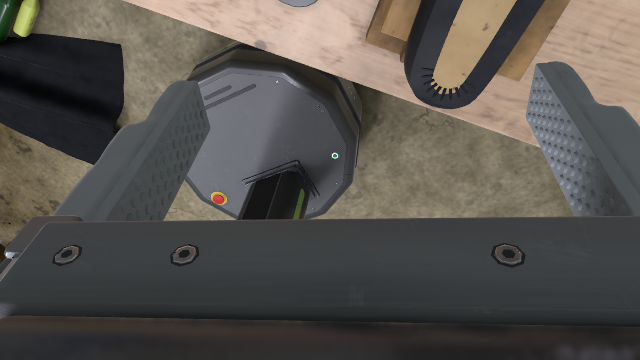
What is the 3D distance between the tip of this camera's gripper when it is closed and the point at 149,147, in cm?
7.1

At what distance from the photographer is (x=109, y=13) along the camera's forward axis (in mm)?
1333

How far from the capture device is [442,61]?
0.949 ft

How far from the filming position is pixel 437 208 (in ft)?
5.233

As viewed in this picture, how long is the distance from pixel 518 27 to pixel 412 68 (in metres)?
0.064

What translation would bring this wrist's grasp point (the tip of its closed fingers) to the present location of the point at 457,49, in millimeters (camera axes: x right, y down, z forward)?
(70, -51, 123)

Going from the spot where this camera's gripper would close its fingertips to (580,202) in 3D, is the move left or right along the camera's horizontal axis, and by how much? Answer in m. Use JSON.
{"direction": "right", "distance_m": 0.051}

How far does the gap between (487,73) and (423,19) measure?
0.172 ft

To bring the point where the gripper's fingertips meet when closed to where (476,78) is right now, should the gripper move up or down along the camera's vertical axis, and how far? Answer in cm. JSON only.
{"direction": "up", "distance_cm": 3.5}

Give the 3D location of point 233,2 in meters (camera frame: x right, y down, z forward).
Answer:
(-0.073, -0.149, 0.393)

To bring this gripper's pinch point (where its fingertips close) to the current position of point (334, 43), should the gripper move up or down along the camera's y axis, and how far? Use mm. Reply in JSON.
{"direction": "up", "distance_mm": 89}

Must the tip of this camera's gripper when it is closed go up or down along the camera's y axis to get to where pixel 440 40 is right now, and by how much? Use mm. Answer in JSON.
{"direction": "up", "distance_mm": 56}

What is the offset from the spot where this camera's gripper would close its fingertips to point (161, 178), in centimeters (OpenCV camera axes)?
(-5.9, 2.8, -2.8)

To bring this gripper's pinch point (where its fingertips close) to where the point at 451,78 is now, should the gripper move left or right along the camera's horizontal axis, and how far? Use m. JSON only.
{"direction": "right", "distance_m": 0.069}

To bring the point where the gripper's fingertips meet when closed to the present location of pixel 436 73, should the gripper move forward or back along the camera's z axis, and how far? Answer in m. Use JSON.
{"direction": "forward", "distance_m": 0.133}

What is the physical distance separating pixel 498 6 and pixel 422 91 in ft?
0.215

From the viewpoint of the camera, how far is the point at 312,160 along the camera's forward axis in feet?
4.026

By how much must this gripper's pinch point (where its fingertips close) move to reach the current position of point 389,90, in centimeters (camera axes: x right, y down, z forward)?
(4.9, -5.3, 26.1)

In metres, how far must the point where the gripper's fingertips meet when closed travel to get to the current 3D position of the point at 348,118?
1.026

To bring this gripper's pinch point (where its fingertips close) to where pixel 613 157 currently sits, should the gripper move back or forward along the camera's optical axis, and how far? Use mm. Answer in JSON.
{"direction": "back", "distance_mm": 55}
